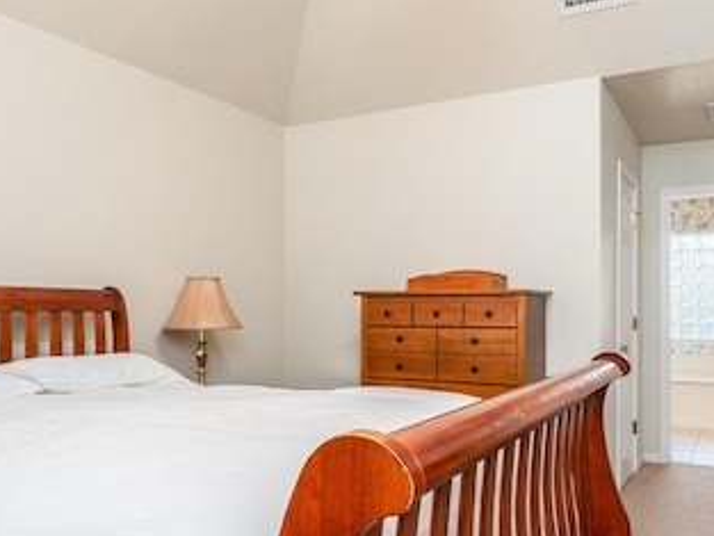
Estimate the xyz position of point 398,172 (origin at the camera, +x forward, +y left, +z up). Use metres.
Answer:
(4.27, -0.26, 0.61)

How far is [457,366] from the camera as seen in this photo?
3.53 m

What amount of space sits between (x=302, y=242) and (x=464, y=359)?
157 centimetres

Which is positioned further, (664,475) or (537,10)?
(664,475)

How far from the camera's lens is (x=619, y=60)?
3.52 metres

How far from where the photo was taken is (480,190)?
3.98 m

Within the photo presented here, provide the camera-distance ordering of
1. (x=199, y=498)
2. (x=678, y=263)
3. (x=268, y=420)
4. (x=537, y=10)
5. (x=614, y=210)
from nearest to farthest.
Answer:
(x=199, y=498) → (x=268, y=420) → (x=537, y=10) → (x=614, y=210) → (x=678, y=263)

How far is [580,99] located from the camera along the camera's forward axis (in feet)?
12.1

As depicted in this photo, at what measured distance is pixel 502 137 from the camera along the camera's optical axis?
3929 mm

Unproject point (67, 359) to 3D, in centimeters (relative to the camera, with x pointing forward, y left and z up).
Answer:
(269, 114, -36)

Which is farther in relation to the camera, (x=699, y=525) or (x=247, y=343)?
(x=247, y=343)

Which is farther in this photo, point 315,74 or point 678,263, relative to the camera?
point 678,263

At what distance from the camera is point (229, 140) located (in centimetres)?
418

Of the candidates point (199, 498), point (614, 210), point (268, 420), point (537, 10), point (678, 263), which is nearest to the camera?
point (199, 498)

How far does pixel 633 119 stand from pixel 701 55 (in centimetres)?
113

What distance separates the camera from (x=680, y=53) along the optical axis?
338cm

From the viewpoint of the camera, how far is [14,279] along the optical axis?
298 cm

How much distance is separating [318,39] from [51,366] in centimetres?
241

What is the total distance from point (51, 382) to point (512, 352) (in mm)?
2088

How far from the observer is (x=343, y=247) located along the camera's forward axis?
175 inches

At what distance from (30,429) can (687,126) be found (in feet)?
14.6

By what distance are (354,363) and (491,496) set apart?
10.0 ft

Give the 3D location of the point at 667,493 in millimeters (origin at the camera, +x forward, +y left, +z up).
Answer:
(4152, -1922, -1395)
